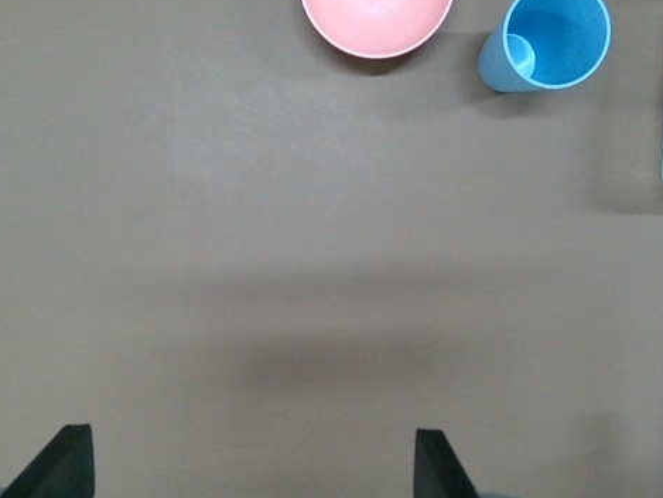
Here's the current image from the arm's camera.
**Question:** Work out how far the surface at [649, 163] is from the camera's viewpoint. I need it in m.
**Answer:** 0.556 meters

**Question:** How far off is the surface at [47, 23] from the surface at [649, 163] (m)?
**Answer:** 0.606 meters

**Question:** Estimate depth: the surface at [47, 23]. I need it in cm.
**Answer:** 50.8 centimeters

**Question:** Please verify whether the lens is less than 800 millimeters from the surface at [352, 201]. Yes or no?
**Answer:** yes

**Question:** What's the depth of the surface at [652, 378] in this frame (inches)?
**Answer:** 23.0 inches

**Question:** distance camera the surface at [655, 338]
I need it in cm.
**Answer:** 57.8 centimeters

